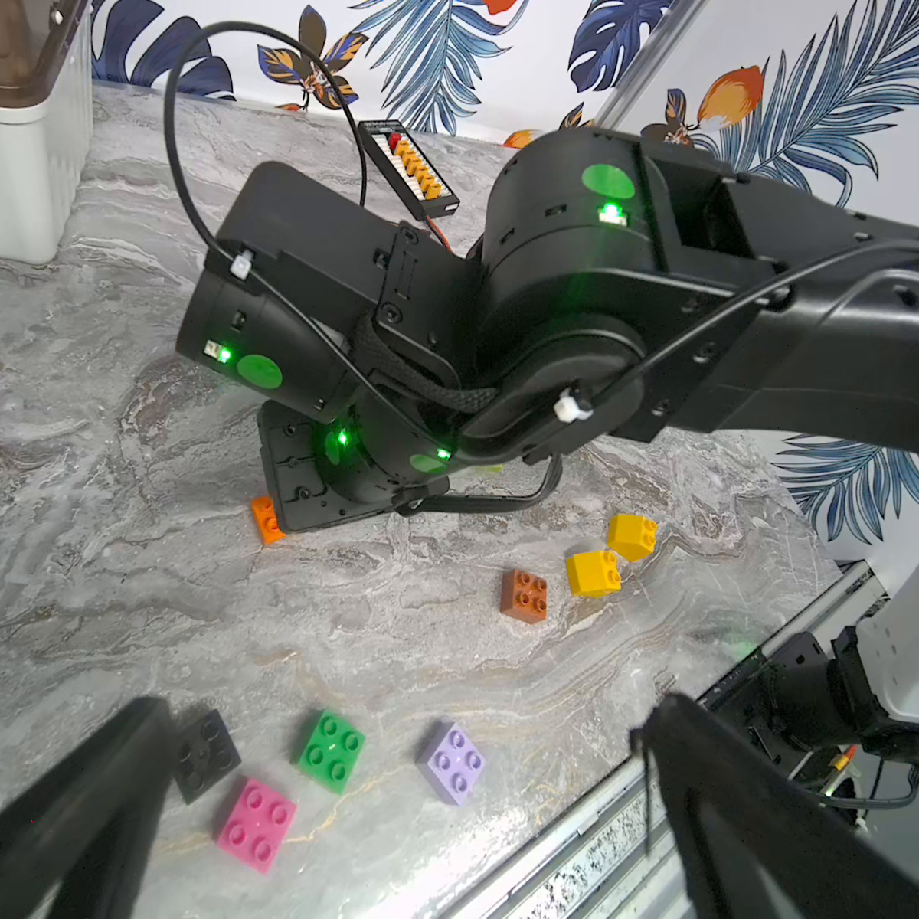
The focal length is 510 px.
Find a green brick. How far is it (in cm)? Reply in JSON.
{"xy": [331, 751], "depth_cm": 31.1}
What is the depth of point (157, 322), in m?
0.412
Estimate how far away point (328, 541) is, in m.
0.388
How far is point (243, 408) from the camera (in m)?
0.408
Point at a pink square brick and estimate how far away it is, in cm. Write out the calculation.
Pixel: (260, 821)
Edges: (231, 812), (284, 839)
Size in the image = sqrt((284 - 231)**2 + (839 - 812)**2) = 59 px
Real size ~ 3.2 cm
Distance = focal length * real size / size in the image = 510 * 3.2 / 59 = 27.7 cm
